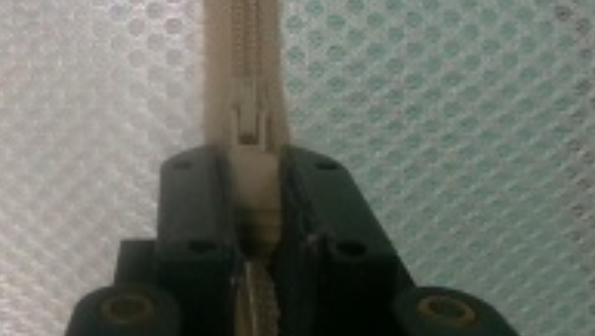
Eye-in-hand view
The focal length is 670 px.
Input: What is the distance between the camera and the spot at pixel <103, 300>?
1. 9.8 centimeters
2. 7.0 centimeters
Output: 2.
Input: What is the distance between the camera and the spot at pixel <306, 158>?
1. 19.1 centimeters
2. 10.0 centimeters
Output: 2.
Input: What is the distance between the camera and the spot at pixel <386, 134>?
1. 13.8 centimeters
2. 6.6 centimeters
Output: 1.
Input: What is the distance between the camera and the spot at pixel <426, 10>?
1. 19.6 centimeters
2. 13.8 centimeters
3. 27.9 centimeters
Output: 2.
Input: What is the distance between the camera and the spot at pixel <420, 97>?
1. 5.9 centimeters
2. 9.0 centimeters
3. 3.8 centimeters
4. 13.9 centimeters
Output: 4.
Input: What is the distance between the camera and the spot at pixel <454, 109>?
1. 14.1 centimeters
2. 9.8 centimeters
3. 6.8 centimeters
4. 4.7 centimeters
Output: 1.
